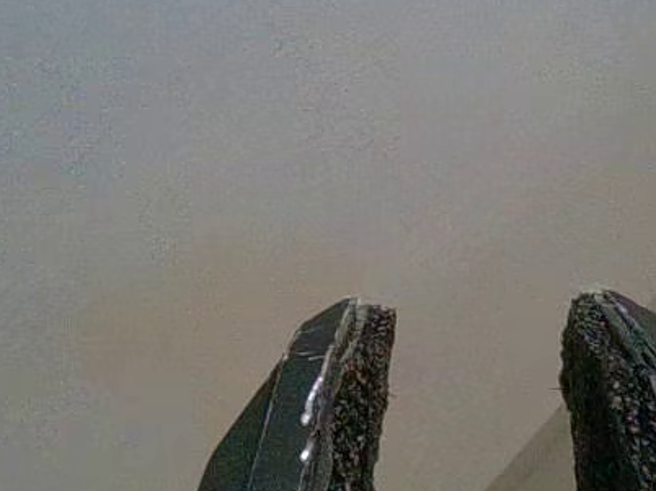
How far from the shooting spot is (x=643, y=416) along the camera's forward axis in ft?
0.237

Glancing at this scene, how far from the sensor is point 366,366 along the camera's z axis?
0.095 m

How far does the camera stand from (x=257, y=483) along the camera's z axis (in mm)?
71

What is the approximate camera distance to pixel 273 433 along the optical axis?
7.6 centimetres

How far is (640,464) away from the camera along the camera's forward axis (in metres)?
0.069
